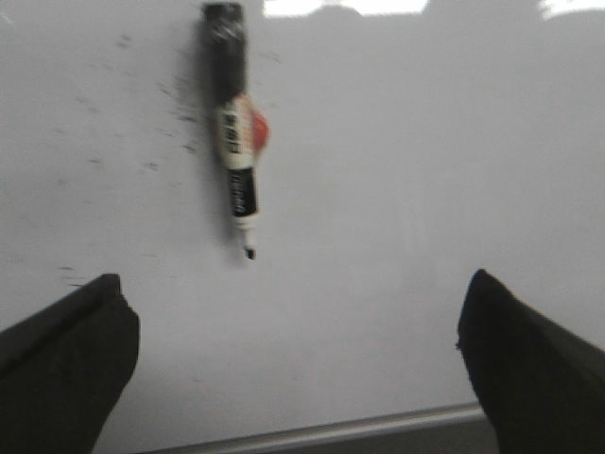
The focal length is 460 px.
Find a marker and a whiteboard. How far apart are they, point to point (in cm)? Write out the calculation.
Marker: at (223, 30), depth ≈ 21.8 cm
Whiteboard: at (433, 155), depth ≈ 28.4 cm
Offset in the image plane ≈ 12.7 cm
Depth offset = 28.4 - 21.8 = 6.6 cm
Distance = sqrt(offset in the image plane^2 + depth offset^2) = sqrt(12.7^2 + 6.6^2) = 14.3 cm
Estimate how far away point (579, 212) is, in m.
0.311
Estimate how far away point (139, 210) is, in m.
0.268
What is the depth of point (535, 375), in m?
0.086
